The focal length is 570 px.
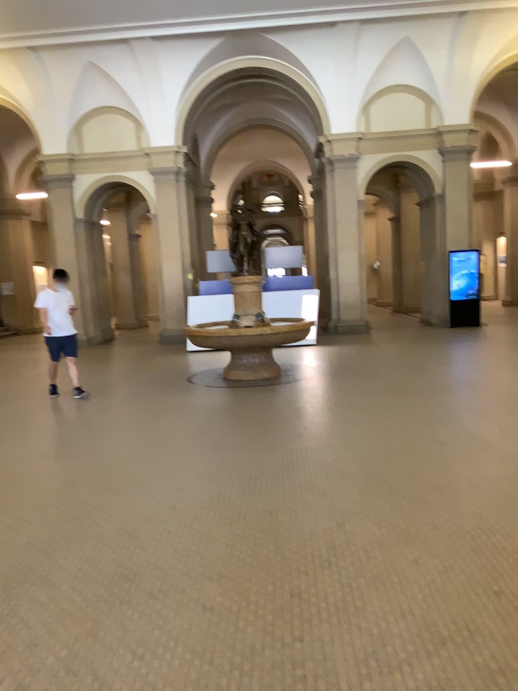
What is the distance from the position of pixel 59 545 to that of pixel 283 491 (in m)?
1.44

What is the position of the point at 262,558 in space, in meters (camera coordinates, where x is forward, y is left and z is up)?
(2.96, -0.01, -1.11)

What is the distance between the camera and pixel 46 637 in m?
2.42

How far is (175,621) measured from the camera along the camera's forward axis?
97.0 inches

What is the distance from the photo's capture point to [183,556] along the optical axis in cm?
304

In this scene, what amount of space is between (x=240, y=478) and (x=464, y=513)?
1.56 metres

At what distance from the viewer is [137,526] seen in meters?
3.44

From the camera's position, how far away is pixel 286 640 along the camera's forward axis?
2.30 meters

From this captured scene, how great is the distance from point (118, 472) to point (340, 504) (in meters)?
1.78

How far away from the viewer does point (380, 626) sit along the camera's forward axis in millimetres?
2348

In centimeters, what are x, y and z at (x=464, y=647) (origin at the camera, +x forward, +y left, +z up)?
(220, -78, -116)

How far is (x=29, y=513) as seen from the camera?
3.76m

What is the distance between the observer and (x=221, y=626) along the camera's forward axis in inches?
94.8

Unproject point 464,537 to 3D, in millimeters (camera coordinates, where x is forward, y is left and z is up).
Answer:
(3062, -1088, -1032)

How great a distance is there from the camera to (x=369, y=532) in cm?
319
